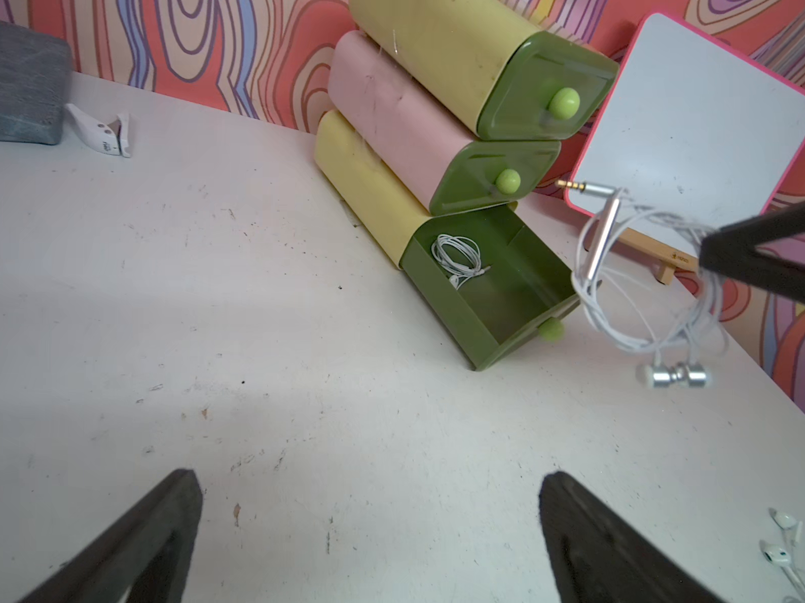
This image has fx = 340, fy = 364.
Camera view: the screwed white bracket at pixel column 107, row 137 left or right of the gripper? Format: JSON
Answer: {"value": "left"}
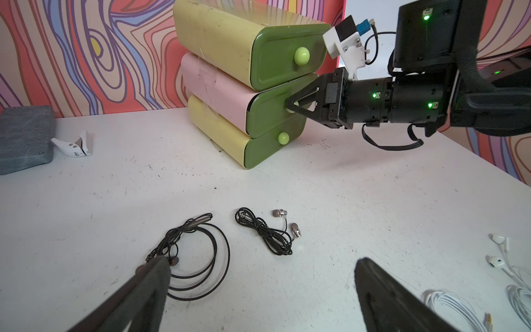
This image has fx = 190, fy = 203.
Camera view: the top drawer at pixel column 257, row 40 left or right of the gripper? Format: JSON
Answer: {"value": "left"}
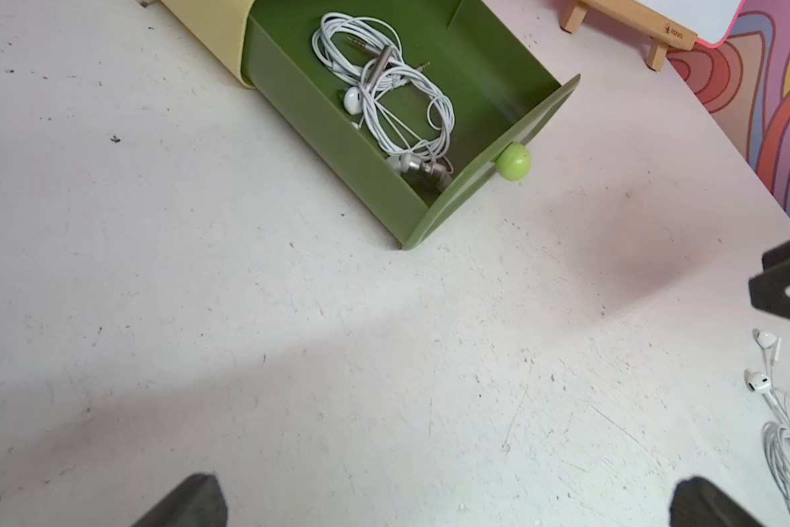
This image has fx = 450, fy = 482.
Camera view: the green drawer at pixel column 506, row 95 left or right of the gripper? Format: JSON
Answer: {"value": "right"}
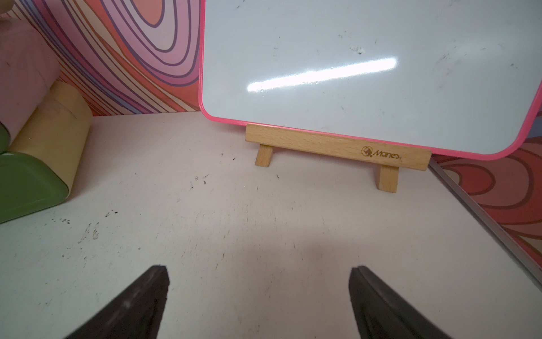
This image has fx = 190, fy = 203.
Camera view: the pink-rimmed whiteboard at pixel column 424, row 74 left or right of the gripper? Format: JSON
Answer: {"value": "right"}
